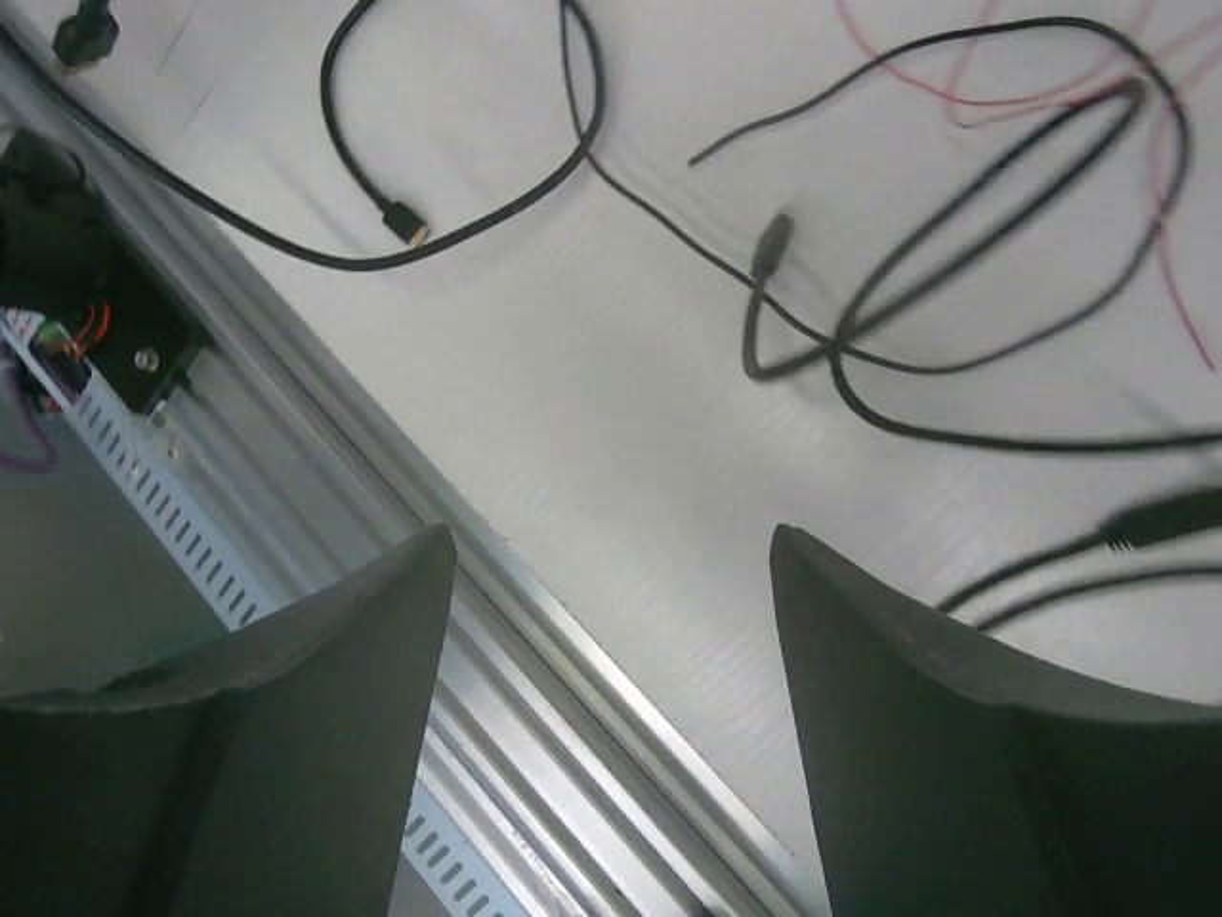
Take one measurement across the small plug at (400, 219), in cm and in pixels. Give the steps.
True size ≈ 2.8 cm
Edge pixels: (385, 206), (424, 239)
Size in pixels = √((424 − 385)² + (239 − 206)²) = 51 px
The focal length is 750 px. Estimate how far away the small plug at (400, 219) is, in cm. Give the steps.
Distance from the camera = focal length × true size ÷ size in pixels = 750 × 2.8 ÷ 51 = 41.2 cm
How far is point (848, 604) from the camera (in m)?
0.10
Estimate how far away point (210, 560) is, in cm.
43.5
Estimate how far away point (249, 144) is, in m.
0.42
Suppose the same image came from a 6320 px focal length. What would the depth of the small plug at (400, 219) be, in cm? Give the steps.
Distance from the camera = focal length × true size ÷ size in pixels = 6320 × 2.8 ÷ 51 = 347.0 cm
